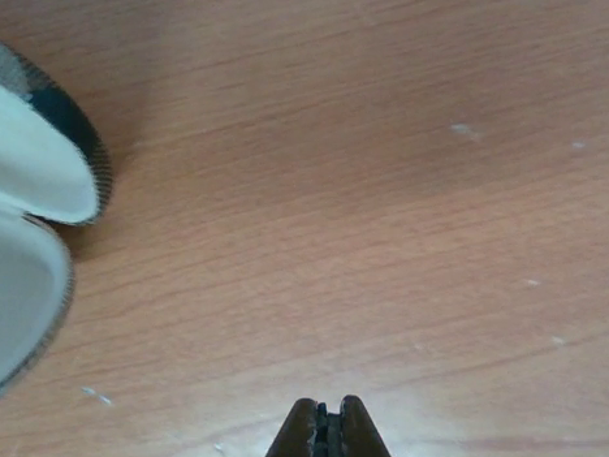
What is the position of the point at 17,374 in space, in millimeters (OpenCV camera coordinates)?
(-72, 36, 127)

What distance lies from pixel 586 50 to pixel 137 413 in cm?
16.7

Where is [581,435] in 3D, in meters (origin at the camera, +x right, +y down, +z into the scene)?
(0.082, 0.061, 0.146)

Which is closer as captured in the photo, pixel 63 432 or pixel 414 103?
pixel 414 103

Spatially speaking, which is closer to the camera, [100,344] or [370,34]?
[370,34]

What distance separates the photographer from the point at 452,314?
0.476ft

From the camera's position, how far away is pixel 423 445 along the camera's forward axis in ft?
0.497

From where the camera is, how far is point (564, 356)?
0.470ft

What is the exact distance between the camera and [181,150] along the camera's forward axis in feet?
0.480

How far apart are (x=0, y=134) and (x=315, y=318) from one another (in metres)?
0.101

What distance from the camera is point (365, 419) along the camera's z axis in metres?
0.080

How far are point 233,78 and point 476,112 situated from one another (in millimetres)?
67

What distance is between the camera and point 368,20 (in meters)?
0.136

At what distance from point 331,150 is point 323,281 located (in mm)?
38

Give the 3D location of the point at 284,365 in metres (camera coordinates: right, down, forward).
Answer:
(-0.006, 0.041, 0.153)

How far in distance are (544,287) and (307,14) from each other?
10.0cm

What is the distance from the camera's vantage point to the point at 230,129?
0.144 m

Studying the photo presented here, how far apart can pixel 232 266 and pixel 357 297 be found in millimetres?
38

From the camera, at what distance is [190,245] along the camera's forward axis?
15.0 cm

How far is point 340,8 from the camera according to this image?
136 mm
